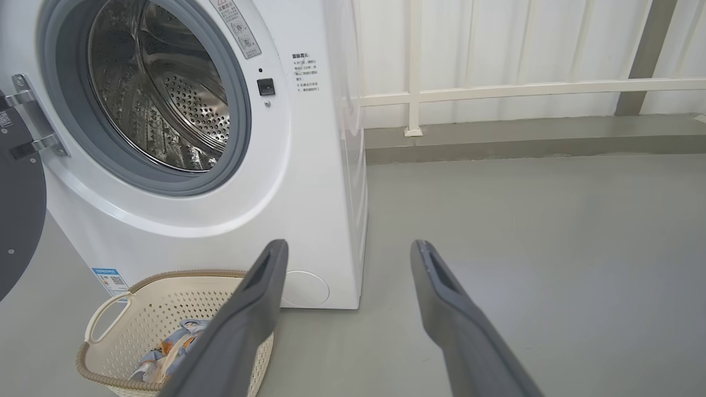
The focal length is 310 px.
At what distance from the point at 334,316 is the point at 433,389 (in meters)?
0.221

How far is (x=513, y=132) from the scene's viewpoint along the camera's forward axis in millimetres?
1180

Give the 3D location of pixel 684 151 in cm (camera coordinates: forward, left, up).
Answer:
(107.9, -114.7, 16.3)

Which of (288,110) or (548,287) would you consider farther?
(548,287)

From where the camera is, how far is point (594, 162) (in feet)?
3.571

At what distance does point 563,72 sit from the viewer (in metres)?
1.087

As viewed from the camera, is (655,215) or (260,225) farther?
(655,215)

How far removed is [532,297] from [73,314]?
3.301ft

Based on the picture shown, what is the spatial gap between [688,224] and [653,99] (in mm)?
603

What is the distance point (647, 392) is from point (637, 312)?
0.545ft

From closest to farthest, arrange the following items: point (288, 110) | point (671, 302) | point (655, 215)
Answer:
point (288, 110) → point (671, 302) → point (655, 215)

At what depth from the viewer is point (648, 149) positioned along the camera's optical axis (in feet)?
3.572

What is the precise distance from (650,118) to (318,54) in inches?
54.90

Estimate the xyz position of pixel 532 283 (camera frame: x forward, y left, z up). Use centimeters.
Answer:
(65.9, -37.0, -17.7)

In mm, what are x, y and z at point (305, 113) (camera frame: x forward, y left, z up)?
(403, 62, 111)

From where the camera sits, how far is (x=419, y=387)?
497mm

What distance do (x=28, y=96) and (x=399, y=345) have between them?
2.333 feet

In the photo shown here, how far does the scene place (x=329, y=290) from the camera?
582 millimetres

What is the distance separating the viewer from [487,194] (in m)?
0.974

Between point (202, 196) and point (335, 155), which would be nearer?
point (335, 155)

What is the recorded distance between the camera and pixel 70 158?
0.485 metres

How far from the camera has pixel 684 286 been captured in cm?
61.6

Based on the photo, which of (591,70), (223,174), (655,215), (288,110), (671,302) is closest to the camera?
(288,110)
